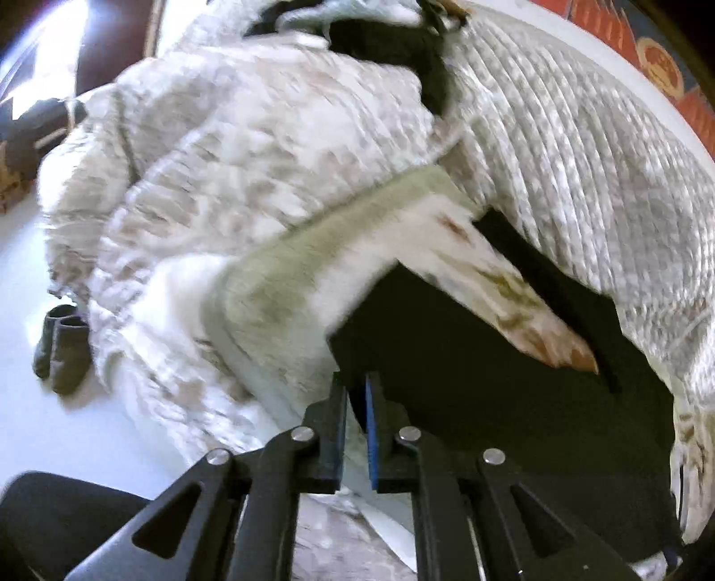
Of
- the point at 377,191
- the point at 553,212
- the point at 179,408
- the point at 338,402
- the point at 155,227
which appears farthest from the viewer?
the point at 553,212

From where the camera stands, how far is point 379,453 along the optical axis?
0.236 feet

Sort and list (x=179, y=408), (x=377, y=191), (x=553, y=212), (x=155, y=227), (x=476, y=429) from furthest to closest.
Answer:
(x=553, y=212)
(x=377, y=191)
(x=155, y=227)
(x=476, y=429)
(x=179, y=408)

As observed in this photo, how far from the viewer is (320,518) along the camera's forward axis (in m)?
0.10

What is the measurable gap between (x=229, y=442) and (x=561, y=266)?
586 millimetres

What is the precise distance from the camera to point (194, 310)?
0.470ft

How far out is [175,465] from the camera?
10.0 centimetres

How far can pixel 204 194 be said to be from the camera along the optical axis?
18.4 centimetres

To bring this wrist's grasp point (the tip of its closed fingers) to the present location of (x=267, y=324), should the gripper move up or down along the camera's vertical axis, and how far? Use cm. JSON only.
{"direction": "up", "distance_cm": 2.4}

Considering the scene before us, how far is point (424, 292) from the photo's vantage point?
208 mm

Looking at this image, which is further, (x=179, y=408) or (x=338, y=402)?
(x=179, y=408)

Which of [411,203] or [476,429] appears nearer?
[476,429]

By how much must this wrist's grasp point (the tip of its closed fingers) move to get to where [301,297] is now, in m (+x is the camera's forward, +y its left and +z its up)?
(0.045, 0.033, 0.041)

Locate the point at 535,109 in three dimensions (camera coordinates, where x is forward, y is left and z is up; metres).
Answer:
(0.330, -0.345, 0.375)

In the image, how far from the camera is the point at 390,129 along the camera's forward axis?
0.926ft

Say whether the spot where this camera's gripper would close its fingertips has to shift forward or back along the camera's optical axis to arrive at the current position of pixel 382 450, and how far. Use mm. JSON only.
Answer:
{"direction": "back", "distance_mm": 57}

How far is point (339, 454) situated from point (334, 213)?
0.696ft

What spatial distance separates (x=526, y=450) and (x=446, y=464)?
0.13 metres

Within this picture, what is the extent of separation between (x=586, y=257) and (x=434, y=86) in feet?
1.43

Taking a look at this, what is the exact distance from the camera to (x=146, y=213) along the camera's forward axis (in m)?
0.17

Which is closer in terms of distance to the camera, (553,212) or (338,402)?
(338,402)

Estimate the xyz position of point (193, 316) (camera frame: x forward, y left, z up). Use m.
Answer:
(0.142, 0.094, -0.005)

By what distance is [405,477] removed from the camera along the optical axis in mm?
63

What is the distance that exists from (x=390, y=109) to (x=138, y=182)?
28.4 centimetres

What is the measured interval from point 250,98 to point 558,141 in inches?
20.70

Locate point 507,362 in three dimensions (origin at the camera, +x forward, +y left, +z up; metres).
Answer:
(0.189, -0.121, -0.043)

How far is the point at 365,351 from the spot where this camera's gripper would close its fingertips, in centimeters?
2.6
